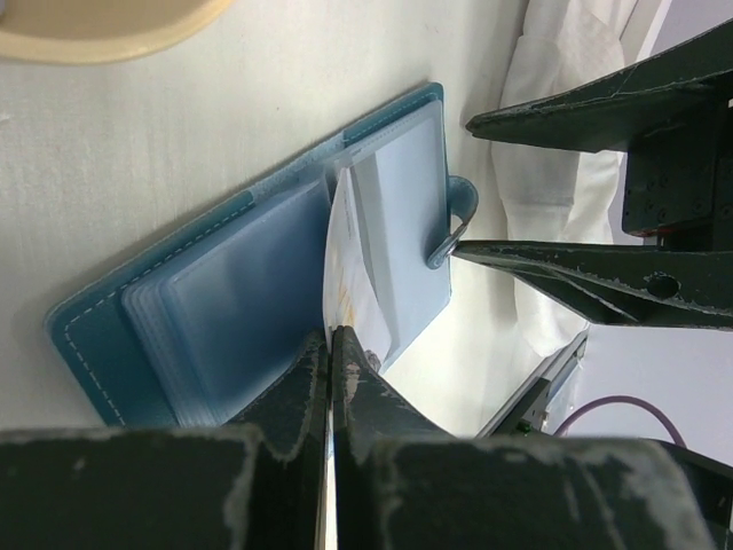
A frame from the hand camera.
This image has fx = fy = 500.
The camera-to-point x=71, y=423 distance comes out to 0.102 metres.
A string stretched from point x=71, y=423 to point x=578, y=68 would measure 0.282 metres.
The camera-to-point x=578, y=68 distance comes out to 0.270 metres.
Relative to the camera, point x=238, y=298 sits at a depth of 0.122 metres.
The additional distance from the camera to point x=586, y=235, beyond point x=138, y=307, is 0.189 metres.
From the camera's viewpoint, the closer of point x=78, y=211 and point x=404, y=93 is point x=78, y=211.
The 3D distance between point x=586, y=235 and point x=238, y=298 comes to 0.234 metres.
